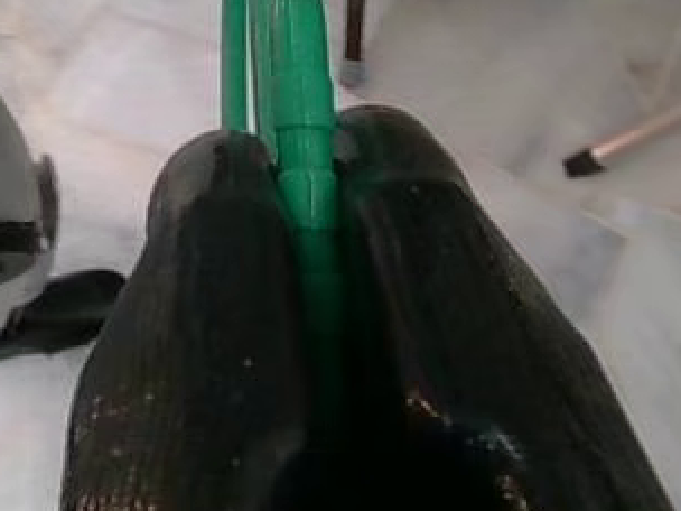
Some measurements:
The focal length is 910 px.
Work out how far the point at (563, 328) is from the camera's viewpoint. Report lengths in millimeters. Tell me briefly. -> The camera is 68 mm from the point at (563, 328).
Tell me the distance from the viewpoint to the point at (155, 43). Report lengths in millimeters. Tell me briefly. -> 929 mm or so.
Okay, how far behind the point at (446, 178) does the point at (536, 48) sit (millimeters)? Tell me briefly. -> Roughly 902 mm farther from the camera.
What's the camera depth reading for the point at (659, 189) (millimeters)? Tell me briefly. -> Its depth is about 939 mm.
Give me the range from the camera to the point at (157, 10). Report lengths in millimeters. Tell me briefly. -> That's 944 mm.
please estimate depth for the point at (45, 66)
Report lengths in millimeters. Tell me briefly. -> It's about 906 mm away.
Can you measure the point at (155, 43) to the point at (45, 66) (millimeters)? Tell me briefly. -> The distance is about 117 mm.
